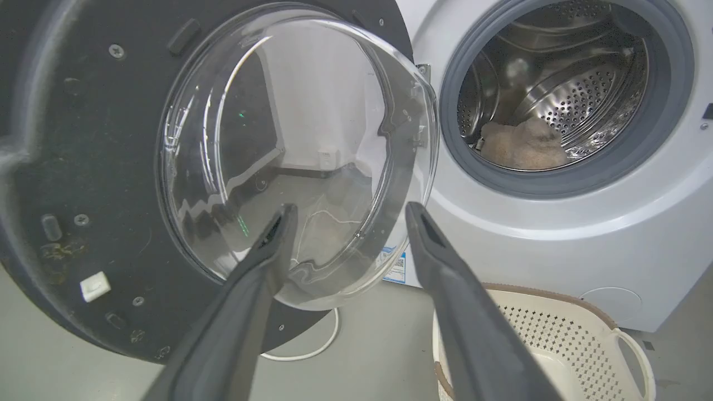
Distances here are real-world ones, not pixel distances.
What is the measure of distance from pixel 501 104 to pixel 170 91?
0.818 m

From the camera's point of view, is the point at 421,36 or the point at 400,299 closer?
the point at 421,36

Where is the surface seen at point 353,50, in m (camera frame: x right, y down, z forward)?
(-0.001, -0.126, 0.238)

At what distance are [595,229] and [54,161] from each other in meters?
0.692

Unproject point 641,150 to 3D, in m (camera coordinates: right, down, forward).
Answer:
(0.446, -0.067, 0.399)

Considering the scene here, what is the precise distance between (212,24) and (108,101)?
8.9 cm

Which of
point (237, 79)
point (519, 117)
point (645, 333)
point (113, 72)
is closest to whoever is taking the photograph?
point (113, 72)

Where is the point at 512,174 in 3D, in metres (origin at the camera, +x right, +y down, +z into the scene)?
(0.311, -0.037, 0.534)

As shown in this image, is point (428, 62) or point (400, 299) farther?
point (400, 299)

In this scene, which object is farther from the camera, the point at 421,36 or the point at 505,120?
the point at 505,120

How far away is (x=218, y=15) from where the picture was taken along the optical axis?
195mm

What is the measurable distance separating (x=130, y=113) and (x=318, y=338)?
0.611 metres

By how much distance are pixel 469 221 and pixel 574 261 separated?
0.207 m

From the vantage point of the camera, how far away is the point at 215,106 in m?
0.201

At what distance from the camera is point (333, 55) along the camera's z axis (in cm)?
23.2

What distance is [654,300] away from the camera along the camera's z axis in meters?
0.489

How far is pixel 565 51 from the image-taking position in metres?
0.647

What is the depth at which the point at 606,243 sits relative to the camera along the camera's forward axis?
0.468 metres

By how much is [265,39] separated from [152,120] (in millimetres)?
104

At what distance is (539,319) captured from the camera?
1.741 ft

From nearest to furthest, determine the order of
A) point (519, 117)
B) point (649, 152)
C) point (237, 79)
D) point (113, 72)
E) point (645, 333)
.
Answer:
point (113, 72) → point (237, 79) → point (649, 152) → point (645, 333) → point (519, 117)

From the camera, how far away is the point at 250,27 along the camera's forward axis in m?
0.208

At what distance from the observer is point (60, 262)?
0.162m
